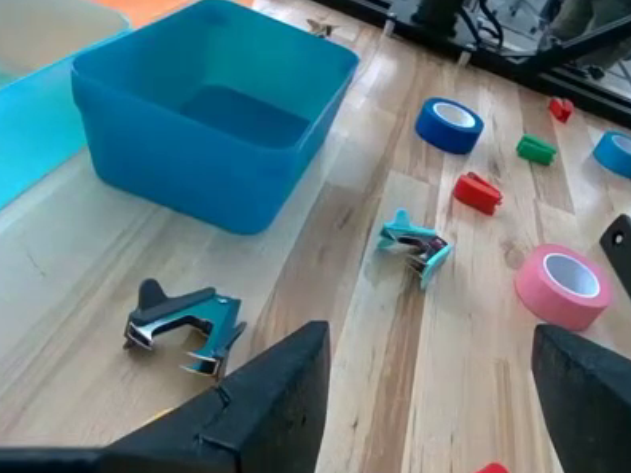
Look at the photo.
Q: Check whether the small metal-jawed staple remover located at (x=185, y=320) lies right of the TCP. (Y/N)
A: N
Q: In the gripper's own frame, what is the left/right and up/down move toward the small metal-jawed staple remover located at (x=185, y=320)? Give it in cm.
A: 10.4cm left, 4.9cm down
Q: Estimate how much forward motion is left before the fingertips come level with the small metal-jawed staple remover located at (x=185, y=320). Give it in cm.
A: 11.7cm
